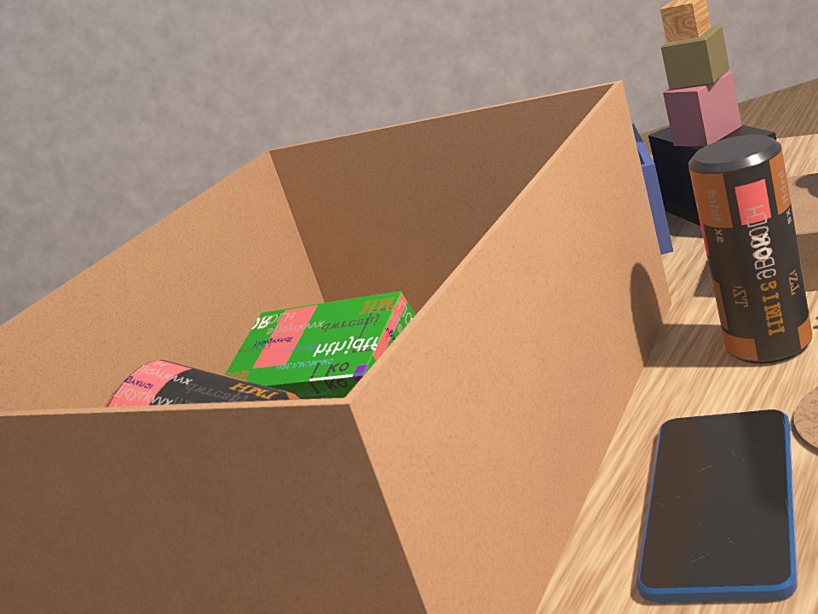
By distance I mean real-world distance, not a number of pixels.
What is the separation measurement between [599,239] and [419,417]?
0.249 meters

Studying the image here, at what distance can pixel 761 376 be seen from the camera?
0.609m

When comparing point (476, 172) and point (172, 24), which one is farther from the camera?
point (172, 24)

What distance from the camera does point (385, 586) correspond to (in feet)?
1.294

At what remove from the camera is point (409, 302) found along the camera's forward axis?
82.7cm

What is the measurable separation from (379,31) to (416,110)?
0.292 metres

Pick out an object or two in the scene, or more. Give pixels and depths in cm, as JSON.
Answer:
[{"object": "block", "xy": [685, 19], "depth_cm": 77.8}]

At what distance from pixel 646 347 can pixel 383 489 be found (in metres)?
0.346

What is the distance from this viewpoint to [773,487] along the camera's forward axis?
0.499 metres

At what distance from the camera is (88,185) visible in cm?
345.6

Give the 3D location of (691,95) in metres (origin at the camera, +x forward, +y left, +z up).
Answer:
(0.787, -0.223, 0.167)

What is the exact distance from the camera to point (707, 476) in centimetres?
52.3

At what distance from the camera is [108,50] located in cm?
329.5

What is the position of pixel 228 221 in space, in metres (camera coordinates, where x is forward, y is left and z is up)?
(0.763, 0.138, 0.065)

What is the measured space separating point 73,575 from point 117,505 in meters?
0.070

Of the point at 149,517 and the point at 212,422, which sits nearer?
the point at 212,422

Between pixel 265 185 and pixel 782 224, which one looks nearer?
pixel 782 224

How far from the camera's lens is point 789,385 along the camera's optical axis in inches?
23.28
